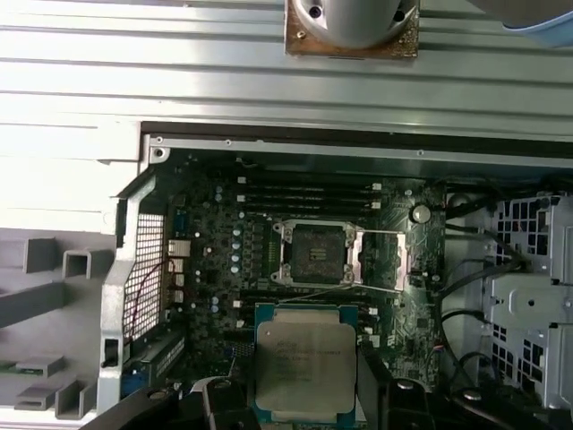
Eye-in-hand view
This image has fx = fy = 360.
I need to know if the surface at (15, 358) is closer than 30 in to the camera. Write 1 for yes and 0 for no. 1
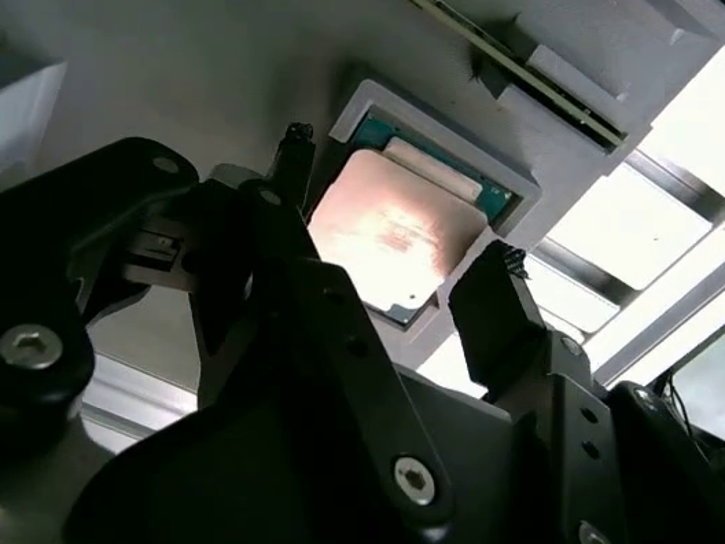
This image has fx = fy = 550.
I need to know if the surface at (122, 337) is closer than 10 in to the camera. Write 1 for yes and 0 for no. 1
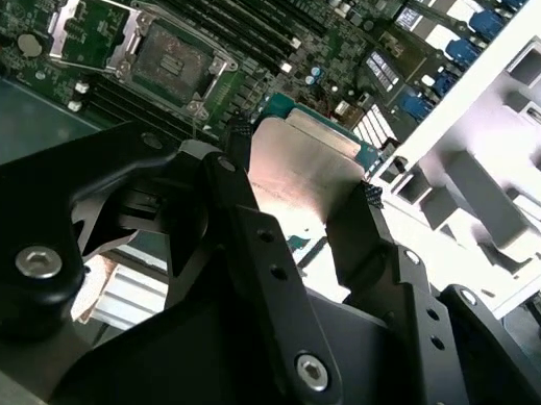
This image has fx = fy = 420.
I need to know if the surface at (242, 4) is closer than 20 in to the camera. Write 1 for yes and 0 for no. 1
